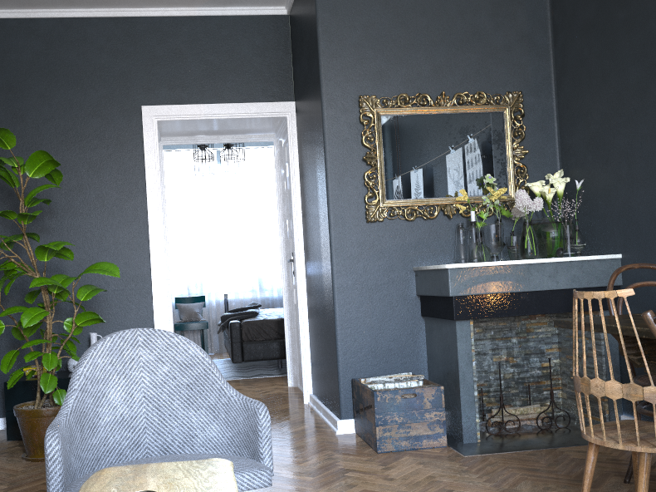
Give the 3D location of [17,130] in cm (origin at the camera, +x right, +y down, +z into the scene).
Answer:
(-224, -84, 525)

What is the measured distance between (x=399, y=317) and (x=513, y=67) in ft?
5.65

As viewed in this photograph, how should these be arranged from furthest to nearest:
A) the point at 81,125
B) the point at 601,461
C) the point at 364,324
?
the point at 81,125
the point at 364,324
the point at 601,461

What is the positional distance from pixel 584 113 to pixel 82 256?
11.5ft

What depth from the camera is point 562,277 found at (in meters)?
4.05

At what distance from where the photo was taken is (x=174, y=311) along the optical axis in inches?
385

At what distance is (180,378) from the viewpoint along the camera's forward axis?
2340mm

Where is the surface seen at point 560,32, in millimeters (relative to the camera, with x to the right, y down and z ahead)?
(1432, -1310, 4659)

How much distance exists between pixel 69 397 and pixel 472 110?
326cm

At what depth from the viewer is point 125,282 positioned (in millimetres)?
5327

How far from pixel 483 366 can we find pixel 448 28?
82.4 inches

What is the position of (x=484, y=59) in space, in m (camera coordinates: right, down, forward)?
(0.97, -1.16, 4.69)

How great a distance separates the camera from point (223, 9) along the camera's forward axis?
5541mm

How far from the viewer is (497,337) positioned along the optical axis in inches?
180

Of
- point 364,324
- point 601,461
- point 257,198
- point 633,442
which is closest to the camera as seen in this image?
point 633,442

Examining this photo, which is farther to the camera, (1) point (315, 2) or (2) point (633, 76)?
(1) point (315, 2)

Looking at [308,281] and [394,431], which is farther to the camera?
[308,281]

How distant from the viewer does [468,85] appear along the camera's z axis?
466cm

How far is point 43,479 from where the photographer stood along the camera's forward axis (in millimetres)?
3653

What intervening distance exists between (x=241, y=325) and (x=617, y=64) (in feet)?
14.2

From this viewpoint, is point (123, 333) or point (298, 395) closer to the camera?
point (123, 333)

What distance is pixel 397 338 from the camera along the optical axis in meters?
4.50

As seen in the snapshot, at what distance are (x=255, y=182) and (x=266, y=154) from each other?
0.40 metres
